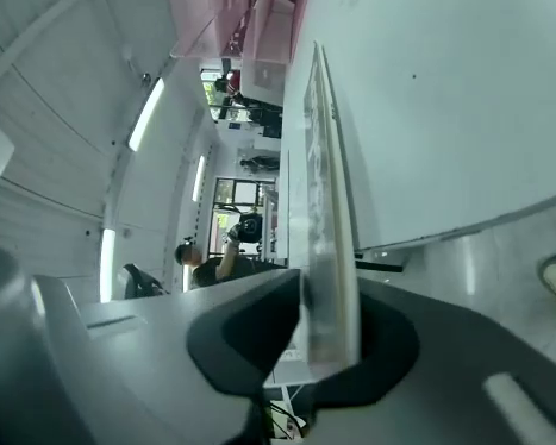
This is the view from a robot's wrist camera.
1. I'd like the distance from the camera to the surface at <250, 242>.
(A) 1.7 m
(B) 4.1 m
(C) 2.6 m
A
2. The surface at <181, 156> is how far from the surface at <150, 131>?
(A) 7.1 m
(B) 1.4 m
(C) 4.1 m
(D) 2.4 m
B
3. How far off is the surface at <257, 20> from whoever took this picture?
(A) 0.1 m
(B) 0.2 m
B
